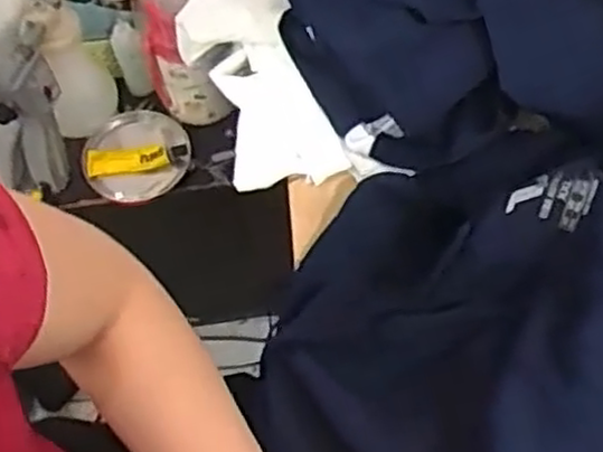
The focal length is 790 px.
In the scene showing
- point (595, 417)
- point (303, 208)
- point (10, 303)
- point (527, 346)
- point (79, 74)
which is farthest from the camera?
point (79, 74)

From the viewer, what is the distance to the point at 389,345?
1.588 feet

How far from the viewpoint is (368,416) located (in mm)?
461

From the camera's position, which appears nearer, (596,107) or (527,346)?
(527,346)

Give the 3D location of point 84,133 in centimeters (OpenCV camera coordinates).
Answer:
(-29.7, -12.6, 109.0)

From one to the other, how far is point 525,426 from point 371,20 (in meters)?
0.292

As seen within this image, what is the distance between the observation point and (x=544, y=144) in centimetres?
57.7

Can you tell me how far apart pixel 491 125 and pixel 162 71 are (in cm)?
56.5

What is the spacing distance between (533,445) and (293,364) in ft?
0.506

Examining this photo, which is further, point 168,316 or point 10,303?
point 168,316

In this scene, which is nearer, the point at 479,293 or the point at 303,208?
the point at 479,293

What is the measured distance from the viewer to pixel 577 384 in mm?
397

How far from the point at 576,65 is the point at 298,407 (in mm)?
309

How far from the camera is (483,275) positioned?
482mm

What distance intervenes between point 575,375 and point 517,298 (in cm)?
8.1

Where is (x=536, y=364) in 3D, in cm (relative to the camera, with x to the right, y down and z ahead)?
(12.4, 7.3, 41.7)

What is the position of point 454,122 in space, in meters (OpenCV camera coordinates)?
(0.111, -0.075, 0.575)

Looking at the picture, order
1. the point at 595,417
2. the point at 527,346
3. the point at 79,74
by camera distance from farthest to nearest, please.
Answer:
the point at 79,74
the point at 527,346
the point at 595,417

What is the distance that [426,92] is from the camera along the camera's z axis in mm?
570

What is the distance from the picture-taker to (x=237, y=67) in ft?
2.209

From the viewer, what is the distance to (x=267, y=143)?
650 mm

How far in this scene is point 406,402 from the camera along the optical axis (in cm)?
46.1

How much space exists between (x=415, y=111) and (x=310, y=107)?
97 mm
